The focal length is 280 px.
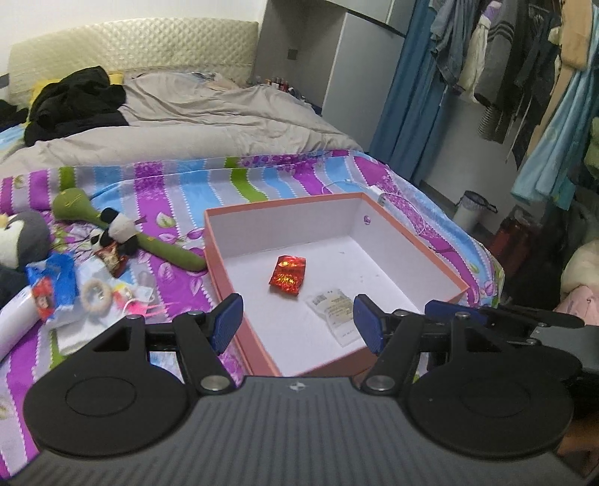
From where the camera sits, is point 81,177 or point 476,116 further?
point 476,116

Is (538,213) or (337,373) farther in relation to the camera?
(538,213)

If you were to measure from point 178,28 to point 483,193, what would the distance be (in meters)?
2.60

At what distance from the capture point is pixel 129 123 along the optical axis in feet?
2.73

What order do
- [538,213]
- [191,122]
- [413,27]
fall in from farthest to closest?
[413,27], [538,213], [191,122]

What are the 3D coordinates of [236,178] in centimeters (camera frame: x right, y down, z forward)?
(-17.1, -15.7, 74.7)

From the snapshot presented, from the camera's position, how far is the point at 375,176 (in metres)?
0.88

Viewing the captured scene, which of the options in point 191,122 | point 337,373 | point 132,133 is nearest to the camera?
point 337,373

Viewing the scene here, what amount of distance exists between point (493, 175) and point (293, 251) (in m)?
2.06

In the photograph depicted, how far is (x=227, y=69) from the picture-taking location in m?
1.73

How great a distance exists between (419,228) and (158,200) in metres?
0.68

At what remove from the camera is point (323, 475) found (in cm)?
3.4

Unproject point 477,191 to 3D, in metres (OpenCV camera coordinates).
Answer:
(1.482, -0.371, 1.980)

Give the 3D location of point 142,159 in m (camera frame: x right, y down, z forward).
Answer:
(-0.414, -0.202, 0.638)

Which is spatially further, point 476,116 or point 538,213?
point 476,116

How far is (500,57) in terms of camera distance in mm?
738

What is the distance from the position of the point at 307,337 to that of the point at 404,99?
2391mm

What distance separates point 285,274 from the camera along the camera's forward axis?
49.6cm

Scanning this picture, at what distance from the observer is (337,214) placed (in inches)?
23.36

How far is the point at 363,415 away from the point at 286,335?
391 mm

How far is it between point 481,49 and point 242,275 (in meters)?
1.70

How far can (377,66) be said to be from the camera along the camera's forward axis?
76.56 inches

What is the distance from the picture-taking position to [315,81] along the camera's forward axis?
6.340 feet
